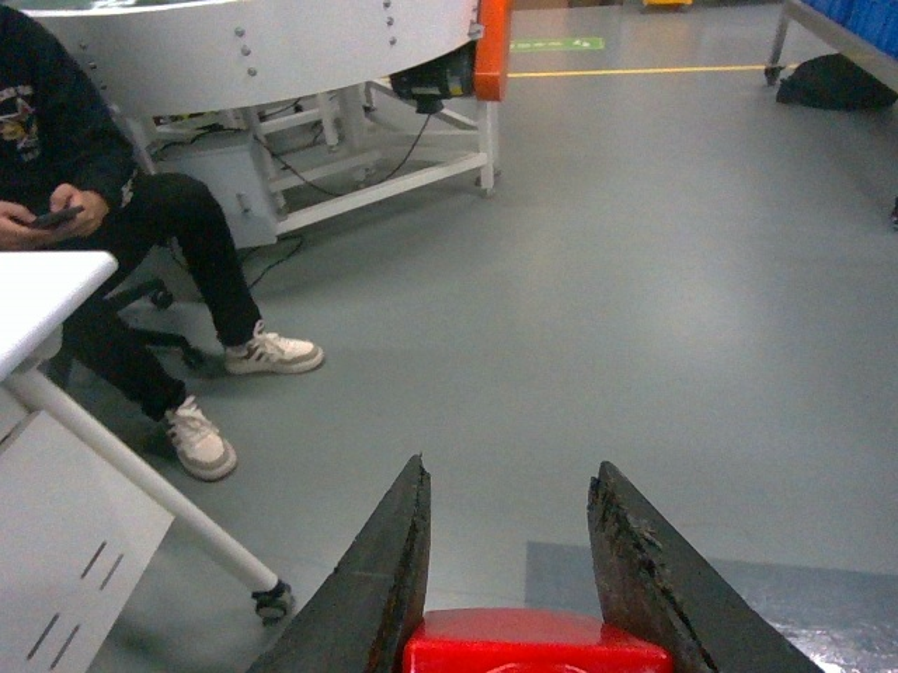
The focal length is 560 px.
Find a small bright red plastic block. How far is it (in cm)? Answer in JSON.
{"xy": [581, 648], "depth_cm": 6.8}
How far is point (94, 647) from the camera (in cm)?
73.0
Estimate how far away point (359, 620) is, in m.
0.064
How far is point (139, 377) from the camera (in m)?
1.251
